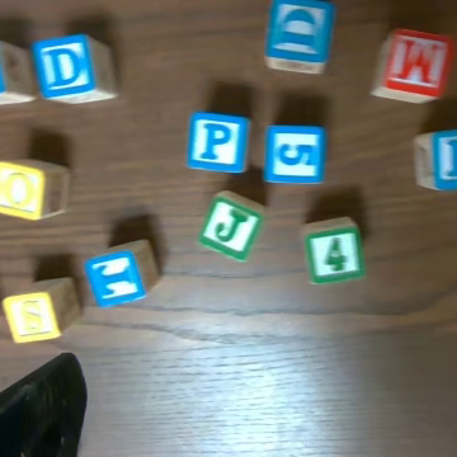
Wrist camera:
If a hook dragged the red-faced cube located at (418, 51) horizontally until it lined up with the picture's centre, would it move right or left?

left

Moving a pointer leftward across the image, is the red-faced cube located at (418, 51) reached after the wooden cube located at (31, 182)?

no

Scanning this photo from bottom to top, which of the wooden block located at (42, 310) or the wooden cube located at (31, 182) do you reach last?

the wooden cube

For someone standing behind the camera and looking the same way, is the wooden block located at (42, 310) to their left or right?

left

